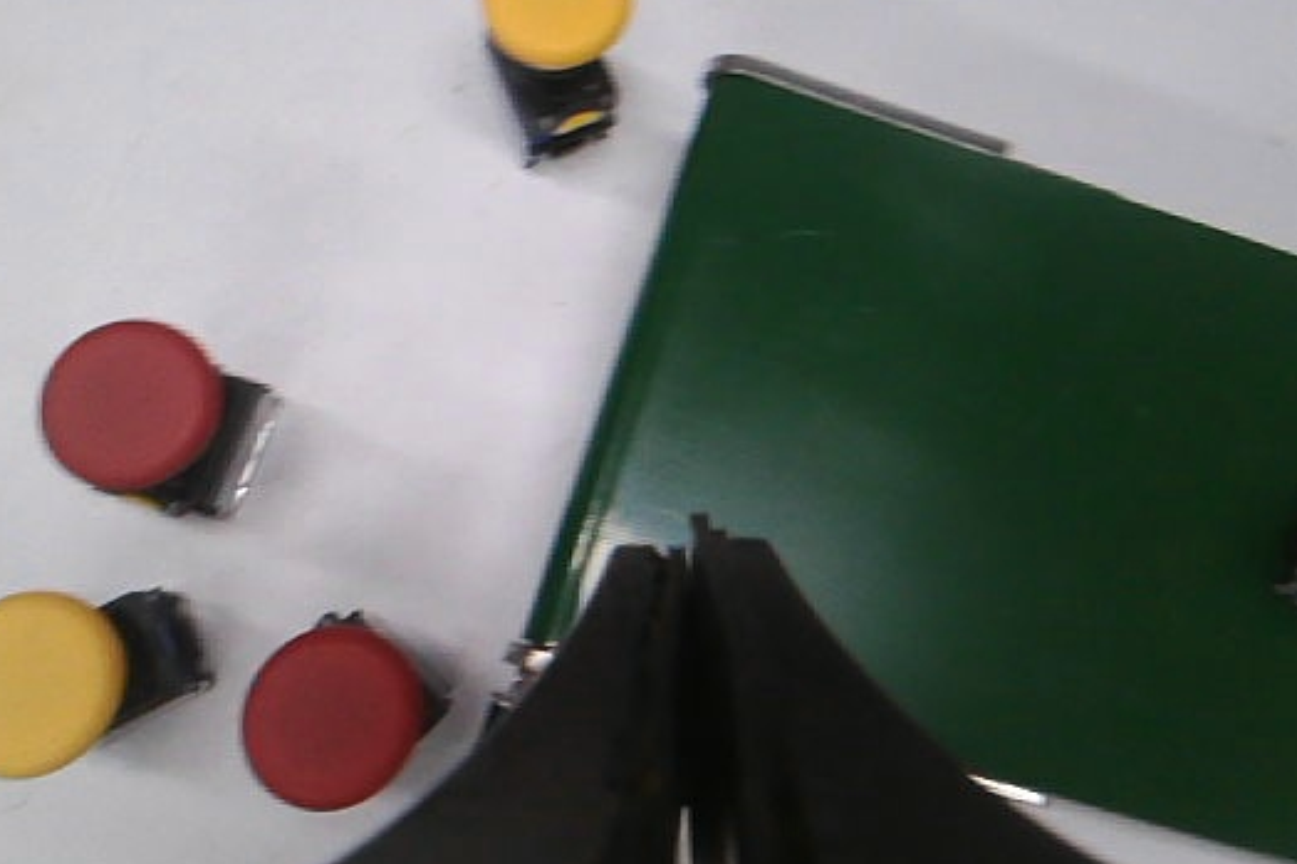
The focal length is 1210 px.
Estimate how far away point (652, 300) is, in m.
0.299
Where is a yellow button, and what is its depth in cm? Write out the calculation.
Location: (28, 686)
Edges: (32, 592), (32, 776)
Size in pixels = 776 - 592 = 184 px
Real size ≈ 3.8 cm
Depth = focal length · real size / size in pixels = 1210 · 3.8 / 184 = 25.0 cm
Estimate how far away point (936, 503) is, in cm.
29.5
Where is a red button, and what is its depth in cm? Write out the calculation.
Location: (132, 394)
Edges: (80, 337), (179, 470)
Size in pixels = √((179 - 80)² + (470 - 337)²) = 166 px
Real size ≈ 3.8 cm
Depth = focal length · real size / size in pixels = 1210 · 3.8 / 166 = 27.7 cm
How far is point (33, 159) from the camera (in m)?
0.354
